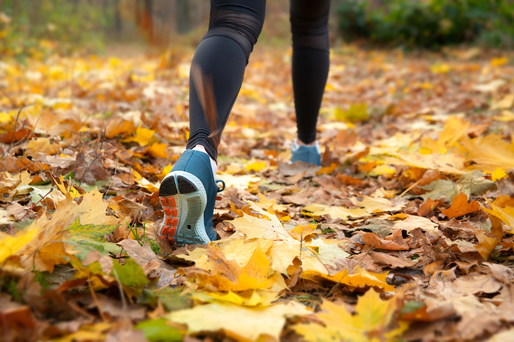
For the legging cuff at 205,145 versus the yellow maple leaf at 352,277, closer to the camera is the yellow maple leaf.
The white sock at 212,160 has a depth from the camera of forty-one inches.
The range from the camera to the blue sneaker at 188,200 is thirty-eight inches.
